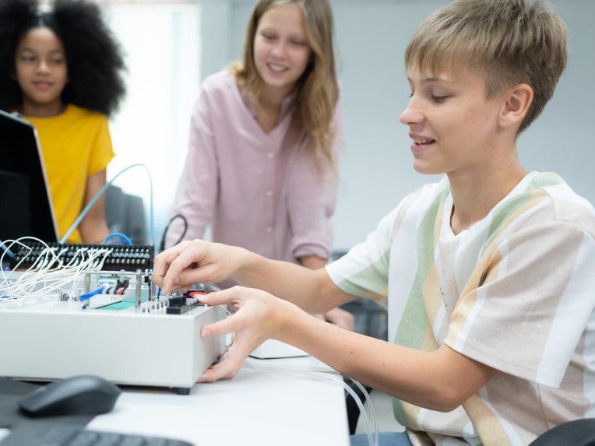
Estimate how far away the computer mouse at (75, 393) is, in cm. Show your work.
Edges: (19, 401), (119, 396)
Actual size ≈ 8.9 cm
Size in pixels = √((119 - 19)² + (401 - 396)²) = 100 px
Focal length ≈ 610 px
Depth = focal length × actual size / size in pixels = 610 × 8.9 / 100 = 54.3 cm
